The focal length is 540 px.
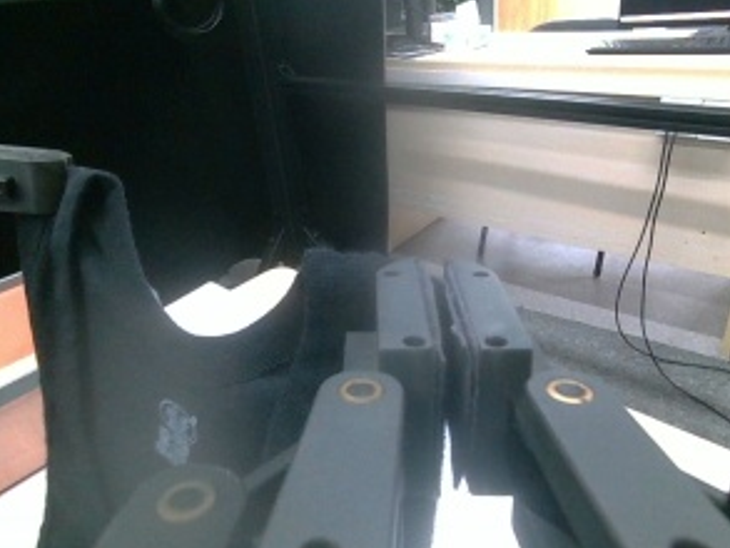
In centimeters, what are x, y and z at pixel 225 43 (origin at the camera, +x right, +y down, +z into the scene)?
(-38.9, -64.6, 152.0)

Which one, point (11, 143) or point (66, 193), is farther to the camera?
point (11, 143)

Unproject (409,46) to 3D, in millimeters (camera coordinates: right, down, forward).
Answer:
(144, -725, 1707)

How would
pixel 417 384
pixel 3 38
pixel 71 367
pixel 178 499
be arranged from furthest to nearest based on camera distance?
pixel 3 38 > pixel 71 367 > pixel 417 384 > pixel 178 499

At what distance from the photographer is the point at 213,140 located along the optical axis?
1.580 metres

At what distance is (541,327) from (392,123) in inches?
30.63

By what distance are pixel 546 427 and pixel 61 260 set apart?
19.8 centimetres

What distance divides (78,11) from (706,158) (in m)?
1.463

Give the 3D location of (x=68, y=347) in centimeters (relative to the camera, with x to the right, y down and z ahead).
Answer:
(-11.0, 2.7, 20.5)

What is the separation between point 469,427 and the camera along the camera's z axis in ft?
0.253

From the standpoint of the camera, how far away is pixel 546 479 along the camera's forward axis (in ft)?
0.209

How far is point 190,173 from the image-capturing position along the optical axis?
1.560m

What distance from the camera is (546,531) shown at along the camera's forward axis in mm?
62

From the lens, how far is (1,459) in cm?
40.7

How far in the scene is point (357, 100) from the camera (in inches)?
51.87

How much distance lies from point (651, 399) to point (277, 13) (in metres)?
1.342

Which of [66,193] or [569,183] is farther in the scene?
[569,183]

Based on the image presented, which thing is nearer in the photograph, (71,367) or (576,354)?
(71,367)

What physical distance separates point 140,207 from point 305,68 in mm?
579

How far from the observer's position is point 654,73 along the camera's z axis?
1175 mm

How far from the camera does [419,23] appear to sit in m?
1.828

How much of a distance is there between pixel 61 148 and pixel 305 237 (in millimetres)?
691

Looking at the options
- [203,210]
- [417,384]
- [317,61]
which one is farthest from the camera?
[203,210]
